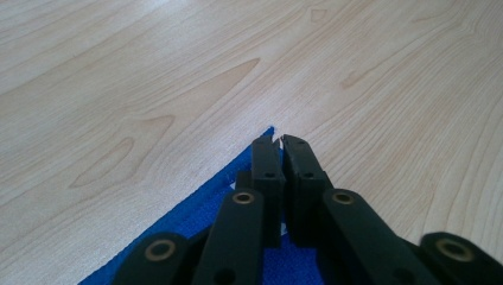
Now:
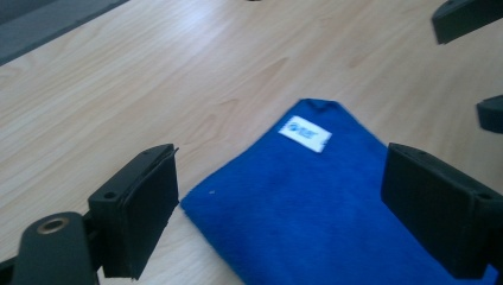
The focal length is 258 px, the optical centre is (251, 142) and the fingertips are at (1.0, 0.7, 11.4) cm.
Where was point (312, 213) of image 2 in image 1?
out of view
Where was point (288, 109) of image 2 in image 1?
[250, 143]
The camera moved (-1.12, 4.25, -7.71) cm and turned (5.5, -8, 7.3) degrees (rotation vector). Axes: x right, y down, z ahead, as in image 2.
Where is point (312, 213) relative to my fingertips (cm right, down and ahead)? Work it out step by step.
In image 1: out of view, so can't triangulate
Depth by eye ≈ 18.4 cm
Right of the camera = (x - centre x) * depth / focal length = (312 - 251) * 18.4 / 258 = 4.4 cm
Down from the camera = (y - centre y) * depth / focal length = (213 - 142) * 18.4 / 258 = 5.1 cm
From the fingertips = (right, down, depth) - fingertips = (4.4, 5.1, 18.4) - (1.0, 0.7, 11.4) = (3.4, 4.4, 7.0) cm
Is that point where the fingertips would close? no
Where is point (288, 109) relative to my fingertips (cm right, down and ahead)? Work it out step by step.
In image 1: (250, 143)
Lens distortion: small
Without the rotation = (250, 143) rotated by (-5.5, 8, -7.3) degrees = (288, 166)
Parallax in y = 166 - 109 = 57 px
Pixels from centre = 166 - 142 = 24 px
Depth = (focal length * move down - pixels from centre * move ahead) / parallax = (258 * 4.25 - 24 * (-7.71)) / 57 = (1096.5 - (-185.04)) / 57 = 1281.54 / 57 = 22.5 cm
Right of the camera = (x - centre x) * depth / focal length = (288 - 251) * 22.5 / 258 = 3.2 cm
Down from the camera = (y - centre y) * depth / focal length = (109 - 142) * 22.5 / 258 = -2.9 cm
From the fingertips = (right, down, depth) - fingertips = (3.2, -2.9, 22.5) - (1.0, 0.7, 11.4) = (2.2, -3.6, 11.1) cm
Is that point where the fingertips would close? no
